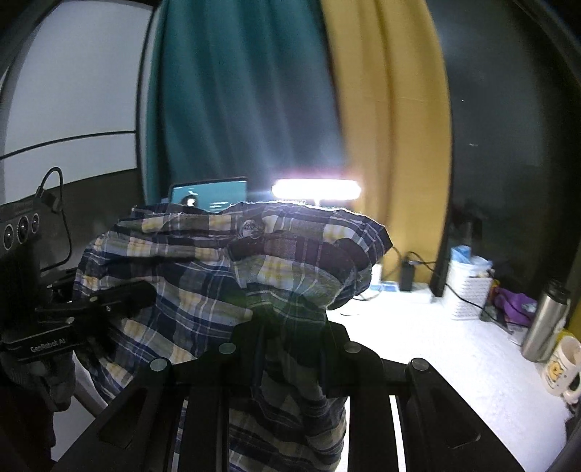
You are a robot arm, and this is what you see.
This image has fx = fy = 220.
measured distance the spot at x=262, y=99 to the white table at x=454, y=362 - 0.724 m.
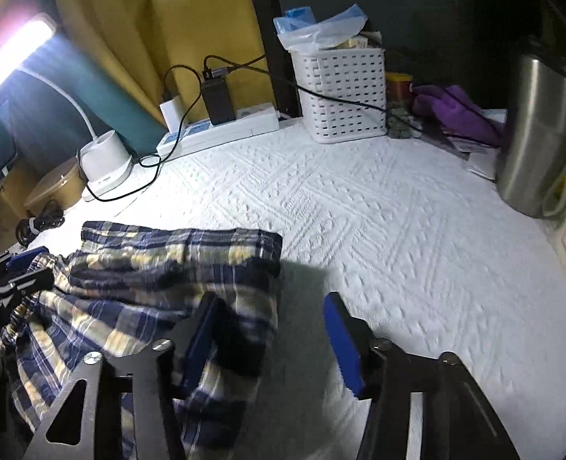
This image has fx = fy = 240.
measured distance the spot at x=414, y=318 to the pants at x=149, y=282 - 0.160 m.
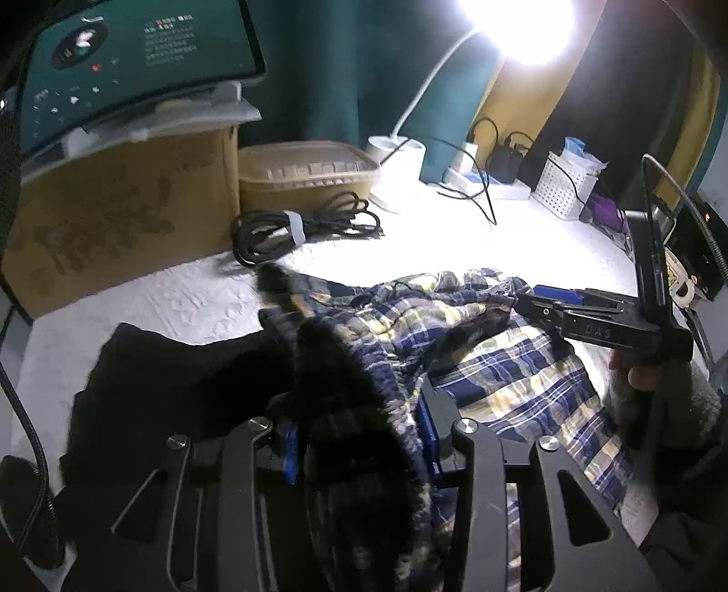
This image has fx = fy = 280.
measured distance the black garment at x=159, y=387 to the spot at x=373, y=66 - 0.380 m.
